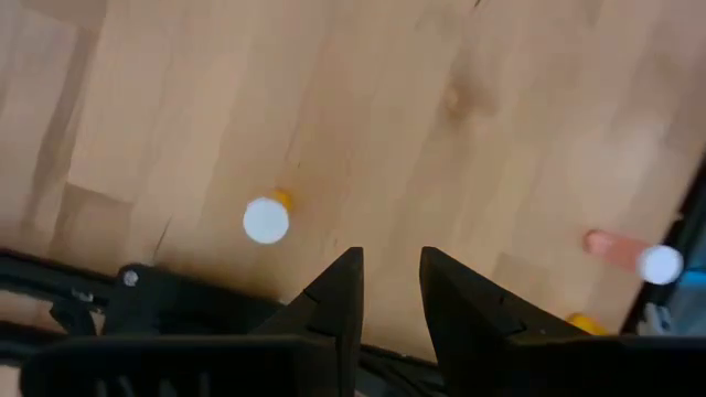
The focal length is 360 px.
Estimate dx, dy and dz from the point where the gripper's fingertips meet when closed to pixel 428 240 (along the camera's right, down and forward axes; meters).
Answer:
(0.049, 0.013, 0.181)

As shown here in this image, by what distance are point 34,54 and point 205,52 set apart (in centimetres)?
11.0

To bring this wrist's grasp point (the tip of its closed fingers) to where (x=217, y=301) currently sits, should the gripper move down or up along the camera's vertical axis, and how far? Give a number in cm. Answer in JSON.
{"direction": "down", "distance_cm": 5.4}

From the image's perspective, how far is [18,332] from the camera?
25.4cm

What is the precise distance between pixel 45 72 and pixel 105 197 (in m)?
0.091

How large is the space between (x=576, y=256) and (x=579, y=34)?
0.594 ft

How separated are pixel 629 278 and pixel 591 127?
0.475 ft

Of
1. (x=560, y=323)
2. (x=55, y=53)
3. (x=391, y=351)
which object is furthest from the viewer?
(x=391, y=351)

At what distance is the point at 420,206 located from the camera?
0.285m

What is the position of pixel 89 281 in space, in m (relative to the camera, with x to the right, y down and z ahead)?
(-0.189, 0.057, 0.252)

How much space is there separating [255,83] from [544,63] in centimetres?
21.9

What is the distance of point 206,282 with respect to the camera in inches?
10.91

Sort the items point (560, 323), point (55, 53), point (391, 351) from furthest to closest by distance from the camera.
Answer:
point (391, 351)
point (55, 53)
point (560, 323)

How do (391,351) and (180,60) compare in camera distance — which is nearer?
(180,60)

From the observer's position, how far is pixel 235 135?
0.259m

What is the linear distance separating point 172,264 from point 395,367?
0.193 metres

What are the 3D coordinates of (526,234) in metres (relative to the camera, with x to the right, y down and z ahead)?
(0.144, 0.028, 0.299)

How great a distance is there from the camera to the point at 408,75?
264 mm

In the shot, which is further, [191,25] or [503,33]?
[503,33]

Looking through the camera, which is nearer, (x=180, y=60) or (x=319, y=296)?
(x=319, y=296)

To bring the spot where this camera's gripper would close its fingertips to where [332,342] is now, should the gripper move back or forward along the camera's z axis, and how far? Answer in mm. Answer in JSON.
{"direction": "back", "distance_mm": 51}

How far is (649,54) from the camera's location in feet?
0.922

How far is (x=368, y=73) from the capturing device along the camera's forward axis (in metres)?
0.261

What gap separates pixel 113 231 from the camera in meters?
0.263

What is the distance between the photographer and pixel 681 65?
0.285 m

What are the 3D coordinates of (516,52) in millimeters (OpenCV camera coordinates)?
(122, -113, 269)

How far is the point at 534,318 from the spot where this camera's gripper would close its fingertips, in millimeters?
51
